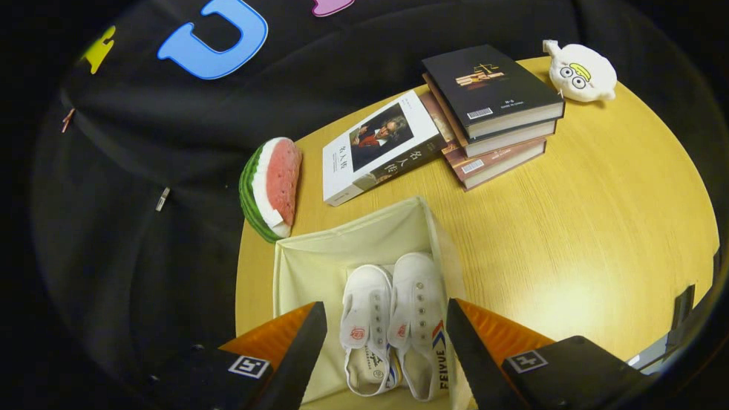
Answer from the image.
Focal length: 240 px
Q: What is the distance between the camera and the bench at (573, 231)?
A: 25.1 cm
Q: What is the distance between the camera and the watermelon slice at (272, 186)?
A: 52.6 cm
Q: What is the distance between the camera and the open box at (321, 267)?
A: 33.1 cm
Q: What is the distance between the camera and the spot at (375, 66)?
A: 58.5 cm
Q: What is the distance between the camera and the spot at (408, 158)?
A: 39.6 cm
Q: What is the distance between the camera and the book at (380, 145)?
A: 42.8 cm
